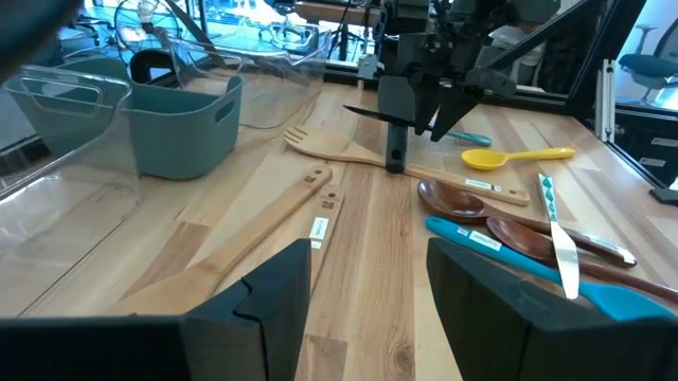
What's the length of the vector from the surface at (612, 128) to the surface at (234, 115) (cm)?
61.6 centimetres

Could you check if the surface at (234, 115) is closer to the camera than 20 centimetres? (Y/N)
N

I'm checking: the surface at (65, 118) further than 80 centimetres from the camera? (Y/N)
N

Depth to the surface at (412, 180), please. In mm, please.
406 millimetres

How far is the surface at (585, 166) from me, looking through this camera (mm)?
481 millimetres

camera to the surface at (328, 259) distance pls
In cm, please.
28.6 centimetres

